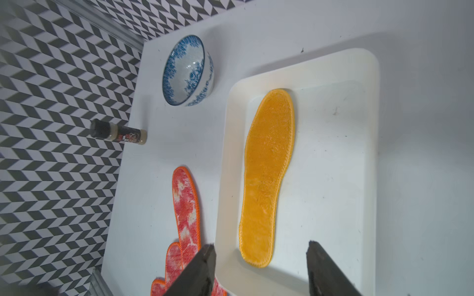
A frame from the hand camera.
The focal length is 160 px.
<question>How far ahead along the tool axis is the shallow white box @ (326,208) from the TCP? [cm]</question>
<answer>8.8</answer>
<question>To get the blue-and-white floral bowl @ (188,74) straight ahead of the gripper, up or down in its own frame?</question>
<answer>up</answer>
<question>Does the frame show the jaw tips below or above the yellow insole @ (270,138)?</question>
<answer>Below</answer>
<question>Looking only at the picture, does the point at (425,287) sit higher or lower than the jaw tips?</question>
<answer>Lower</answer>
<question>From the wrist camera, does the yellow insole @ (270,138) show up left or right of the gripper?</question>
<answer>right</answer>
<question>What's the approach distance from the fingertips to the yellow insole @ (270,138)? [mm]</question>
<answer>161</answer>
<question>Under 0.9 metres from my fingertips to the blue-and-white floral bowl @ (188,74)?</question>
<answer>Yes</answer>
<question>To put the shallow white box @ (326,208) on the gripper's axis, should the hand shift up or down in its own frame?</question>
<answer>down</answer>
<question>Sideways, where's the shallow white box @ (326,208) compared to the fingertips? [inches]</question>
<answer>right by 3.6</answer>
